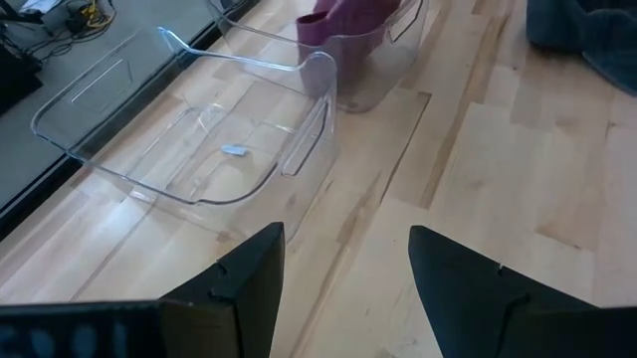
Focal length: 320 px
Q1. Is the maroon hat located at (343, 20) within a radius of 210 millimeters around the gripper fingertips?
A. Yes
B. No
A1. B. No

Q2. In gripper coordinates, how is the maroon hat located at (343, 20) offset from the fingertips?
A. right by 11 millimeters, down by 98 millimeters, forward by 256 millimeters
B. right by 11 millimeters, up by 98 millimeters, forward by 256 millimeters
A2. B. right by 11 millimeters, up by 98 millimeters, forward by 256 millimeters

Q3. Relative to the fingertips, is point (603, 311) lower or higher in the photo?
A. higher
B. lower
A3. B. lower

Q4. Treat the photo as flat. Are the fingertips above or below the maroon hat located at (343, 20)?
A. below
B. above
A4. A. below

